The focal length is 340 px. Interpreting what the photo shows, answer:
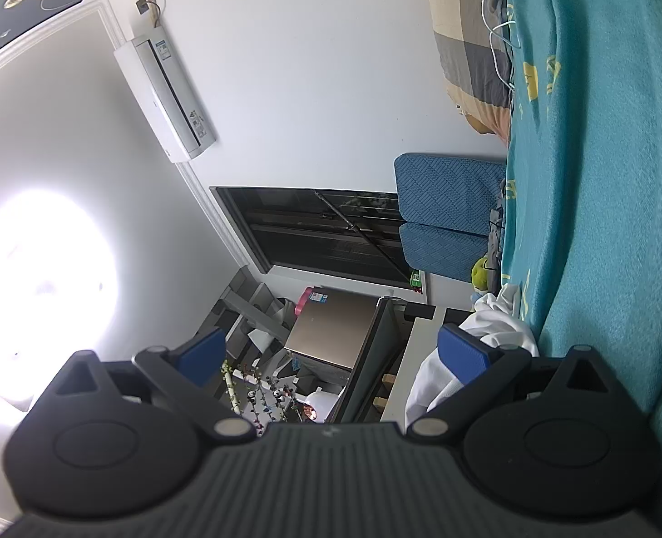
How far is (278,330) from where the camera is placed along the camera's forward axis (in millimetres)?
2967

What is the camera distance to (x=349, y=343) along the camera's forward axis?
2.32 meters

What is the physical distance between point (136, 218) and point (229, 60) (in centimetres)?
119.4

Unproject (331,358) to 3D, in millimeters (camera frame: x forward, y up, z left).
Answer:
(2292, -620, -4)

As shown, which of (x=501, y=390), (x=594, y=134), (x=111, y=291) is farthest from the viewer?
(x=111, y=291)

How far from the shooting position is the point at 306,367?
2.75 m

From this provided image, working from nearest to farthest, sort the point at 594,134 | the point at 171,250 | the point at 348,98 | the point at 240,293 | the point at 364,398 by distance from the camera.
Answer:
the point at 594,134
the point at 364,398
the point at 348,98
the point at 171,250
the point at 240,293

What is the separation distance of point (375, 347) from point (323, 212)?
1310mm

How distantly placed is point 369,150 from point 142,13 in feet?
4.98

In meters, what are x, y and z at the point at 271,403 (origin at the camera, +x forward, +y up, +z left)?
(2.610, -1.115, 0.490)

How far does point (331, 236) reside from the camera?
231.7 centimetres

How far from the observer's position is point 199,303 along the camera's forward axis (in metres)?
2.57

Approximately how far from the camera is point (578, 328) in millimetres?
105

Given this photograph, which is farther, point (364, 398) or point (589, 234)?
point (364, 398)

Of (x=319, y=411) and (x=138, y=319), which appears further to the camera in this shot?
(x=138, y=319)

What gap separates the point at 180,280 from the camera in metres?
2.37

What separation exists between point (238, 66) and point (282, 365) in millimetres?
2297

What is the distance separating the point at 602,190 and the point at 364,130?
1453mm

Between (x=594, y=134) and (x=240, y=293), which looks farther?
(x=240, y=293)

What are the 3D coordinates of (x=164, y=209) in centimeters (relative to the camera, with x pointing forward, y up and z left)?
(214.1, 40.1, 116.9)

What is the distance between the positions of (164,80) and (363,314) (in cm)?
200.7

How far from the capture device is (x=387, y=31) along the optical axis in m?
1.00

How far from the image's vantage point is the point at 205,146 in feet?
6.00
